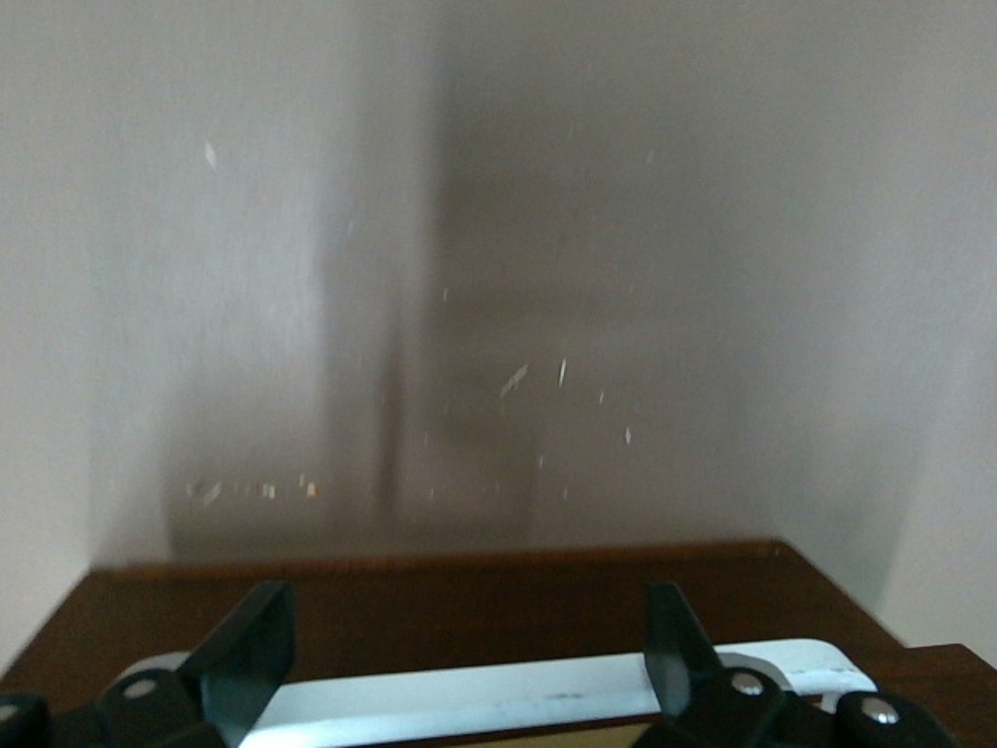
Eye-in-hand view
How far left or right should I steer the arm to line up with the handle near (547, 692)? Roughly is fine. 0.02 metres right
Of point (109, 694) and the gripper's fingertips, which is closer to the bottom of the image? point (109, 694)
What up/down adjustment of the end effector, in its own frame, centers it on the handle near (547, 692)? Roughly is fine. 0.02 metres down
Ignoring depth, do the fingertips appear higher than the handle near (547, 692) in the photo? yes
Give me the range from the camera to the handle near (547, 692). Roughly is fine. 0.16 metres
